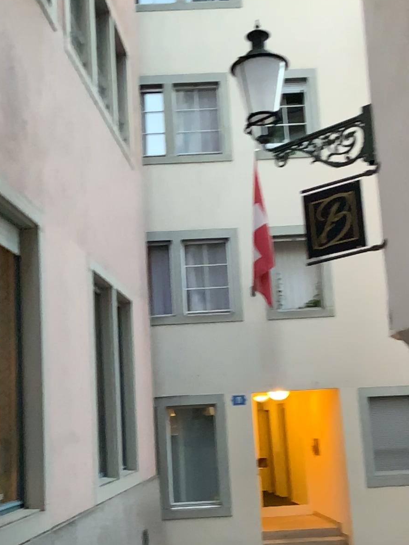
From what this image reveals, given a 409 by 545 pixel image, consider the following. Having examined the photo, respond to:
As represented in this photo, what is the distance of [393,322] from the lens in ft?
16.1

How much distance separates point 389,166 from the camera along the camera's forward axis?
480cm

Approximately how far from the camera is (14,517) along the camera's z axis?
4498 mm

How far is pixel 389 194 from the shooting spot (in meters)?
4.80

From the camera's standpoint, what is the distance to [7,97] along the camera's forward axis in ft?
16.2

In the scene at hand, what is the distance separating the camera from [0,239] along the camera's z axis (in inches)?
186
